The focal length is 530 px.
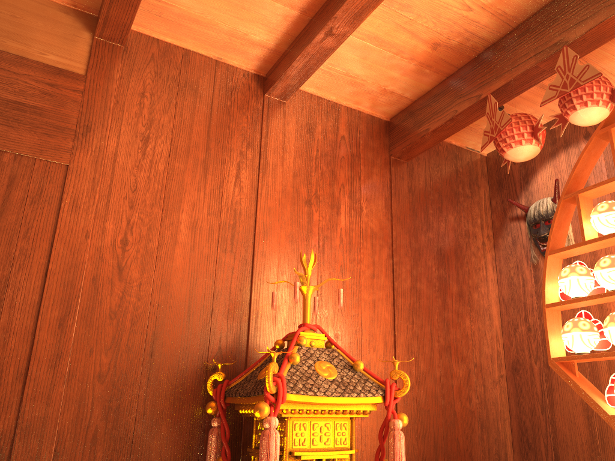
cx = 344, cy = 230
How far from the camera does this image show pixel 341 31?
89.4 inches

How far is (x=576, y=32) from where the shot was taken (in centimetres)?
212

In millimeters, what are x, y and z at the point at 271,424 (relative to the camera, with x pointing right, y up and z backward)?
(-232, -610, -1672)

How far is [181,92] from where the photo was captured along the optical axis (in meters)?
2.48

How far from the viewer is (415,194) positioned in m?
3.12

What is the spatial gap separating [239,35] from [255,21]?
0.41 ft

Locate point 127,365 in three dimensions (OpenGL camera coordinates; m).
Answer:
(-0.83, -0.52, -2.03)

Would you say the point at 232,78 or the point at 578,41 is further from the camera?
the point at 232,78

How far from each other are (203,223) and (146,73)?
74cm

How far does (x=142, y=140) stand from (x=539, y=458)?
8.38ft

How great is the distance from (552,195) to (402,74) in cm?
113

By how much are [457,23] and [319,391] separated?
67.0 inches

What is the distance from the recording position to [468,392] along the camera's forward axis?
9.56 feet

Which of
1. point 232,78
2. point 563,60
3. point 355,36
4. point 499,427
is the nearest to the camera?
point 563,60

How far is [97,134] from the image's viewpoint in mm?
2202

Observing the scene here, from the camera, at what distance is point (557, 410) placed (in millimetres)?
2788

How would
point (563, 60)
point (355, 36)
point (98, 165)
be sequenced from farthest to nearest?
point (355, 36)
point (98, 165)
point (563, 60)

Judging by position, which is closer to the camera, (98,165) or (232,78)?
(98,165)

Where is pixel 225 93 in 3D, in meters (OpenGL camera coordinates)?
(-0.59, 0.67, -2.61)

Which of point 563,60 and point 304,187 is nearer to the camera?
point 563,60

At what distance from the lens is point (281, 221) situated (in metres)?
2.58

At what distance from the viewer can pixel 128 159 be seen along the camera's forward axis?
225 cm

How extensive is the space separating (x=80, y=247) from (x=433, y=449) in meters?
1.91
